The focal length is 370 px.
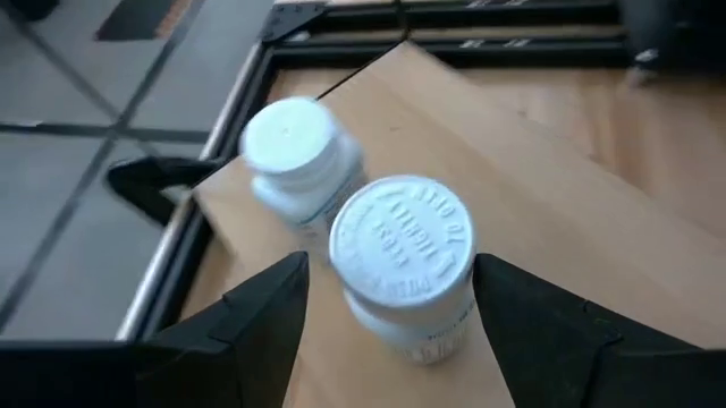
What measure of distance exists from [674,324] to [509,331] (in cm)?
13.3

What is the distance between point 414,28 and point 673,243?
266 millimetres

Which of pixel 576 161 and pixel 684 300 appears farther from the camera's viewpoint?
pixel 576 161

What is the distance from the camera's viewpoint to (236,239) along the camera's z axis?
0.226 m

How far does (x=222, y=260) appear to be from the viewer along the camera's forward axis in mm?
275

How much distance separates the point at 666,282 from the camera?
17.2cm

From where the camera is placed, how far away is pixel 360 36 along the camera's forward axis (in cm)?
34.0

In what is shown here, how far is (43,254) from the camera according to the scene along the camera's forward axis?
1.395m

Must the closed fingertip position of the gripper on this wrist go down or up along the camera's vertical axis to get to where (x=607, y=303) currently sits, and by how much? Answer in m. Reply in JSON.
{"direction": "down", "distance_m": 0.027}

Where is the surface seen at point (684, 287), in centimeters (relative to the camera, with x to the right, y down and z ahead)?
(14.9, 3.8, 17.0)

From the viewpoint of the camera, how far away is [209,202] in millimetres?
243

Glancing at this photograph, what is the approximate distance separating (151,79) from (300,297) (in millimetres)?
2080

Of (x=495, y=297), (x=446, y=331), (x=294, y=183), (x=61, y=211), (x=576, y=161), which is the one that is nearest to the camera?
(x=495, y=297)

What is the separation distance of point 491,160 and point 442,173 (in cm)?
3.0

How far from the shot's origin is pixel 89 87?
184.3 cm

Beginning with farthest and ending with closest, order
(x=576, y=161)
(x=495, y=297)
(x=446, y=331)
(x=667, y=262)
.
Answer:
(x=576, y=161) → (x=667, y=262) → (x=446, y=331) → (x=495, y=297)

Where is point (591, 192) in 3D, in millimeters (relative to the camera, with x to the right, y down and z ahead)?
(124, -8, 200)

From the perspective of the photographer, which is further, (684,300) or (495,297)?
(684,300)

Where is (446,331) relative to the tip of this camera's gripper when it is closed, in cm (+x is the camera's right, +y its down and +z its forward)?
(1.7, 2.3, 1.4)

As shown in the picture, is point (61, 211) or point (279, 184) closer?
point (279, 184)

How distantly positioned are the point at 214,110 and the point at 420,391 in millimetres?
1665

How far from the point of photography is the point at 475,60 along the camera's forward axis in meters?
0.307

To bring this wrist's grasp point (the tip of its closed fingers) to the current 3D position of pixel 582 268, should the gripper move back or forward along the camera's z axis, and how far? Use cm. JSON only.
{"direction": "forward", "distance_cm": 7.3}

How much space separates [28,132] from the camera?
176.9cm

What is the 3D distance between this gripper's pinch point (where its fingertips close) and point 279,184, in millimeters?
66

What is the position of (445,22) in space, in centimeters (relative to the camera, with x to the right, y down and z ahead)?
(7.2, -16.7, 33.0)

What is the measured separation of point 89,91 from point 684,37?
2300 mm
